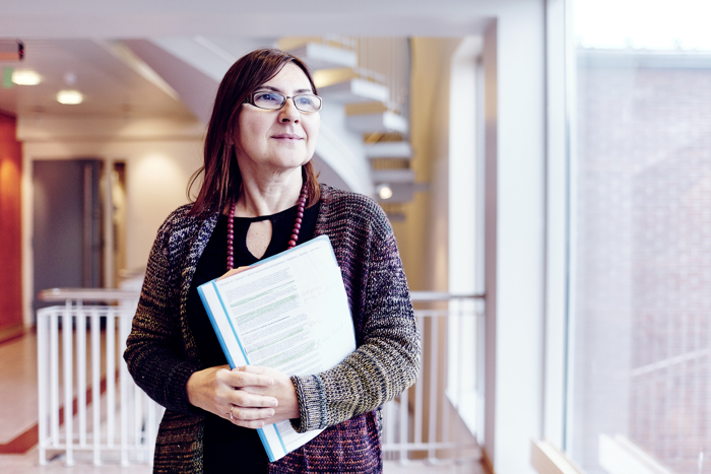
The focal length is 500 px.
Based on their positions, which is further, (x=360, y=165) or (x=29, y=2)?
(x=360, y=165)

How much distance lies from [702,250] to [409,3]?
1567 mm

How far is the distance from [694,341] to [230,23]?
7.36ft

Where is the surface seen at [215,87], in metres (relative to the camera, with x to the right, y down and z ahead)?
(-0.95, -1.01, 3.39)

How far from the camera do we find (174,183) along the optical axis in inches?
268

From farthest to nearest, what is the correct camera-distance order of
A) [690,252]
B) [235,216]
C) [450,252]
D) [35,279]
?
[35,279] → [450,252] → [690,252] → [235,216]

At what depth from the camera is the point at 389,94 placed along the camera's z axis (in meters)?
4.98

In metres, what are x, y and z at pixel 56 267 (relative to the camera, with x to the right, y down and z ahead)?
(-4.06, 0.41, 6.79)

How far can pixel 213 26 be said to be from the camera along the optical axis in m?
2.39

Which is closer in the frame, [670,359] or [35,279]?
[670,359]

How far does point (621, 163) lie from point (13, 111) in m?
7.05

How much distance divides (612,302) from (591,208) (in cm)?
42

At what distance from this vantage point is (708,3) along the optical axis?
1385mm

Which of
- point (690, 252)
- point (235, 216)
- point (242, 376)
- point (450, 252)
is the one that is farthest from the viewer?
point (450, 252)

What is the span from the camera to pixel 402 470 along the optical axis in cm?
268

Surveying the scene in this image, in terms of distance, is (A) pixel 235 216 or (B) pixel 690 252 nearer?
(A) pixel 235 216

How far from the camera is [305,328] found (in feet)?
2.47

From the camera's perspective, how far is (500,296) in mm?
2332

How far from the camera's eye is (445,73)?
4137 mm

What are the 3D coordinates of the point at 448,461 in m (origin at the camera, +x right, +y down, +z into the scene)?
(0.50, 1.21, 2.71)

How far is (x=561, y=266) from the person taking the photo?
2.31 meters

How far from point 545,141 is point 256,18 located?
4.80 ft

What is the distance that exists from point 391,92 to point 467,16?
271cm
